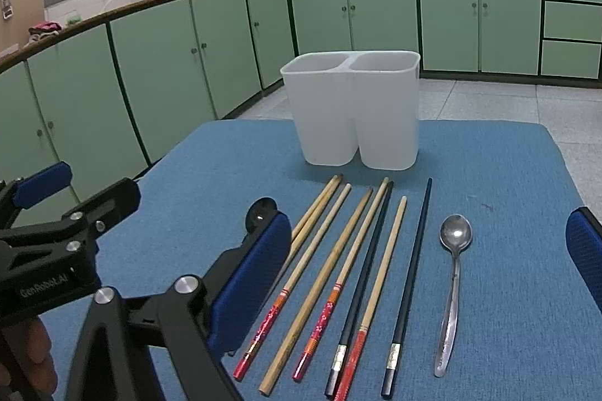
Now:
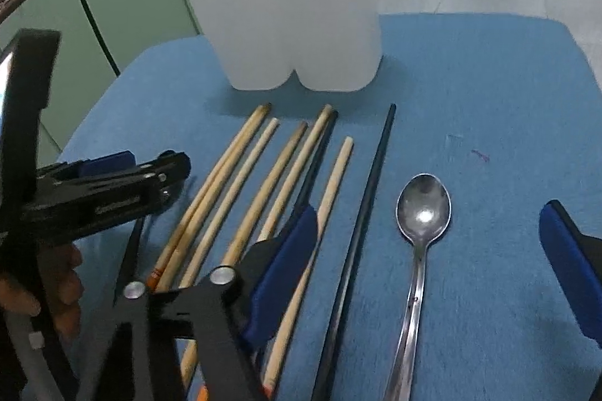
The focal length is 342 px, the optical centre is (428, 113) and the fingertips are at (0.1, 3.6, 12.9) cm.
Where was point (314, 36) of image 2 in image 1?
[381, 132]
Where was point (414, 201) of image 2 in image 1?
[450, 227]
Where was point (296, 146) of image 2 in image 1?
[367, 201]
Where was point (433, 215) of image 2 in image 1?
[462, 233]
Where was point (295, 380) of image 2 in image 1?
[381, 326]
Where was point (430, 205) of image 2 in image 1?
[460, 228]
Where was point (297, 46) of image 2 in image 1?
[363, 138]
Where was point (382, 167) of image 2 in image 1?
[427, 214]
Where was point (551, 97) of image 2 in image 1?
[534, 175]
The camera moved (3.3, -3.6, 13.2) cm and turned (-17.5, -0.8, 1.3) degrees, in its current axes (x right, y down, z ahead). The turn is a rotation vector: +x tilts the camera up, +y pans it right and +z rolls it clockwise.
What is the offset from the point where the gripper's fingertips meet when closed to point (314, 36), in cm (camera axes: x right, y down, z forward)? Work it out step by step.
In image 1: (381, 132)
Lens distortion: too large to triangulate
Estimated depth ≈ 22.3 cm
Right of the camera ≈ -7.8 cm
Down from the camera ≈ -5.4 cm
Offset = (right, down, depth) - fingertips = (-7.8, -5.4, 22.3) - (0.1, 3.6, 12.9) = (-7.9, -9.0, 9.4) cm
Between the fingers? no
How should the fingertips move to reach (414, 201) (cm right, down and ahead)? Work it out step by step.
In image 1: (450, 227)
Lens distortion: too large to triangulate
Estimated depth ≈ 17.7 cm
Right of the camera = (x - centre x) * depth / focal length = (414 - 428) * 17.7 / 342 = -0.7 cm
Down from the camera = (y - centre y) * depth / focal length = (201 - 113) * 17.7 / 342 = 4.6 cm
Offset = (right, down, depth) - fingertips = (-0.7, 4.6, 17.7) - (0.1, 3.6, 12.9) = (-0.8, 1.0, 4.8) cm
Between the fingers? no
